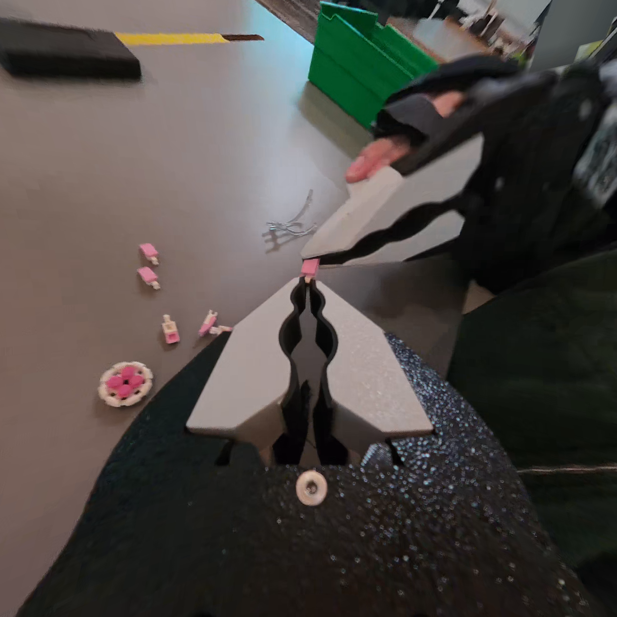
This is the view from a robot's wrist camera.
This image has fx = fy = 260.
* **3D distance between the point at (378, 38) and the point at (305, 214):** 55 cm
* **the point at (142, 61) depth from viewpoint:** 35 cm
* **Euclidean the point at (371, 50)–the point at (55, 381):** 59 cm
